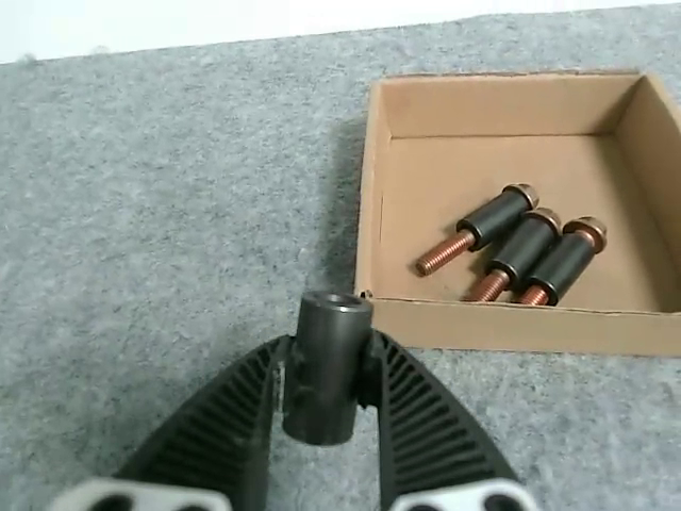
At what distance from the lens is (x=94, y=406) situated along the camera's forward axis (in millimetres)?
204

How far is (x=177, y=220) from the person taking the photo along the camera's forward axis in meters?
0.273

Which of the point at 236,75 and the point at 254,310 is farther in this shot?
the point at 236,75

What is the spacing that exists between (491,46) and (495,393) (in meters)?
0.287

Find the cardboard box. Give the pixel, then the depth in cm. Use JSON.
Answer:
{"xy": [532, 325], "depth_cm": 18.8}

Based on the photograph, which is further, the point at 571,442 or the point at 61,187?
the point at 61,187

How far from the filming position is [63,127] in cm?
34.2

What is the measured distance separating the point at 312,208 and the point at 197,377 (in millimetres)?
111

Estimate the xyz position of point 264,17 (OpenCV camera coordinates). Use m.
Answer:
(-0.073, -0.197, 0.399)

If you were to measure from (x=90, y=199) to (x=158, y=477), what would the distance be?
25.9 cm

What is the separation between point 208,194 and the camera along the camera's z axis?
0.286 metres

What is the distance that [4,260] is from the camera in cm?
26.3

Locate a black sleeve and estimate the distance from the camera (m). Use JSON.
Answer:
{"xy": [327, 373], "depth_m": 0.118}

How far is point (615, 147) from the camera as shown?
28.5 cm

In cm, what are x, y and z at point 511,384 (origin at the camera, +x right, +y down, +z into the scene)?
(6.5, 5.3, 19.8)

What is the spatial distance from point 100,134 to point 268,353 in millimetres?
287

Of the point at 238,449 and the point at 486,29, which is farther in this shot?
the point at 486,29

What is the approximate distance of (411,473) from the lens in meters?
0.082

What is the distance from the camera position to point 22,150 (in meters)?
0.328
